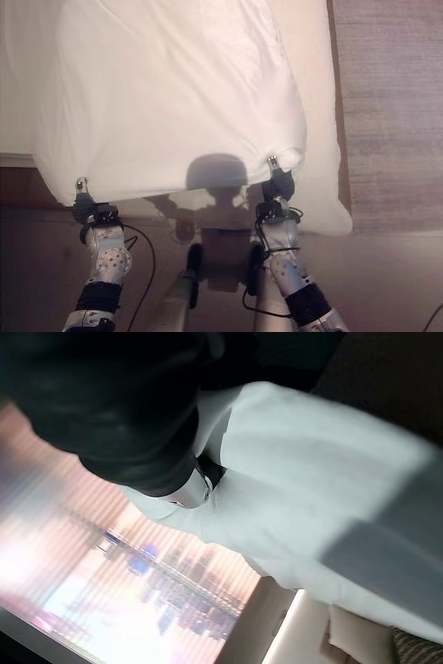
The estimated depth of the spot at (152, 548) from the camera is one hundred fifty centimetres.
The straight-line distance between the spot at (53, 521) and the spot at (152, 548) is sixty-five centimetres.
The spot at (20, 588) lies at roughly one hundred thirty-five centimetres from the camera.
Taking depth into account, the spot at (145, 635) and the spot at (20, 588) are eighty-three centimetres apart.
The distance of the spot at (24, 584) from the spot at (20, 444) is about eighty-nine centimetres.
Measured from the camera, the spot at (24, 584) is one hundred thirty-six centimetres away.
